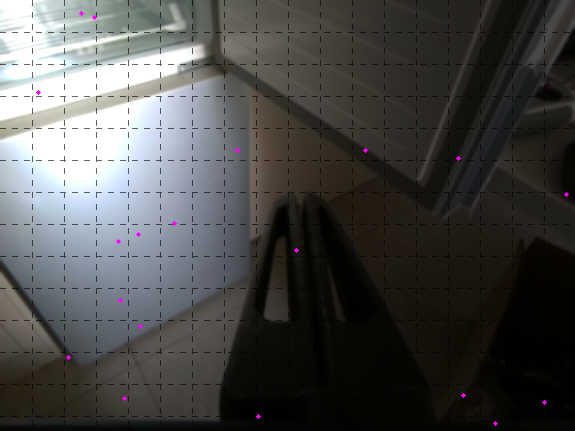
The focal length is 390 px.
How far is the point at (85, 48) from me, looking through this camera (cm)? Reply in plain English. I'd say 72.9 cm.
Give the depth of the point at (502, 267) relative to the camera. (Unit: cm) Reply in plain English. Estimated at 150.5 cm.
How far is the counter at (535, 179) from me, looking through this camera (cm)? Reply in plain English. Approximately 52.8 cm.
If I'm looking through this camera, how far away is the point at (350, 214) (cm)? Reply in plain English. The point at (350, 214) sits about 165.9 cm away.
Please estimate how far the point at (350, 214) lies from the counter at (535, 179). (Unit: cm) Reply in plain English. I get 113.3 cm.
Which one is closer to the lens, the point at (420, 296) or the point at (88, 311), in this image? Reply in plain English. That would be the point at (88, 311).
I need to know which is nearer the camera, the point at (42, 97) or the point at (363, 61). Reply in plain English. Pretty sure it's the point at (363, 61).
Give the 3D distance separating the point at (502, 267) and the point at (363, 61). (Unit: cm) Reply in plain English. Best guess: 126.9 cm.
